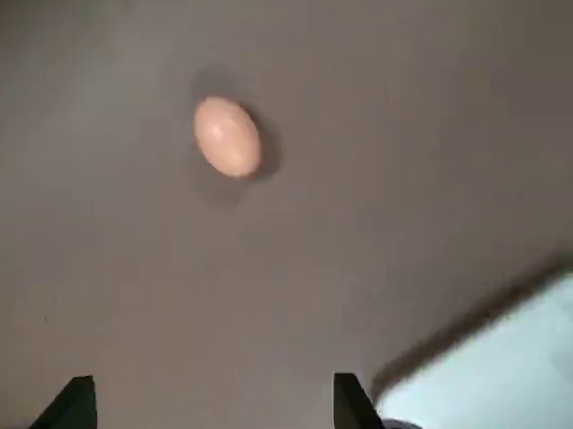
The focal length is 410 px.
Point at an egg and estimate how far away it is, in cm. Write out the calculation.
Position in the image: (225, 132)
Edges: (211, 97), (243, 176)
Span in pixels = sqrt((243 - 211)^2 + (176 - 97)^2) = 85 px
Actual span: about 5.7 cm
Distance = focal length * actual span / span in pixels = 410 * 5.7 / 85 = 27.5 cm
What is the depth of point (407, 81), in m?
0.292
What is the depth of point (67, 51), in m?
0.305
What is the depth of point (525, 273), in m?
0.317
